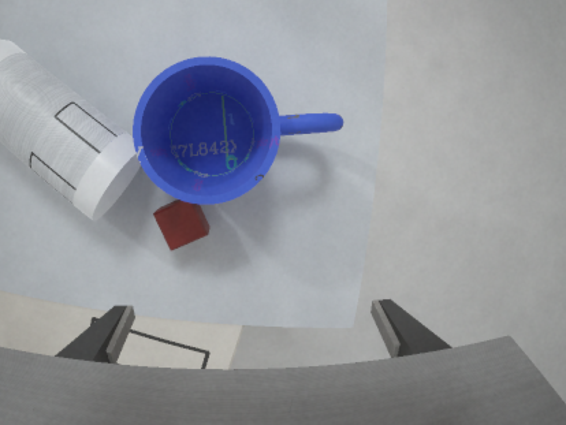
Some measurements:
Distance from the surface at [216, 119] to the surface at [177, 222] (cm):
7.1
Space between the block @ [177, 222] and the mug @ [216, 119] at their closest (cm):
0.7
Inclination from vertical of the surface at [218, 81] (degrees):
6
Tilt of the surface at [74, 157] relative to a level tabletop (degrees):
6
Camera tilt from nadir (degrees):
13
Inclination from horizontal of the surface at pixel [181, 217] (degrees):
0
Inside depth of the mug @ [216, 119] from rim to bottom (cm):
6.5
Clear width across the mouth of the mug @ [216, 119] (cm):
6.4
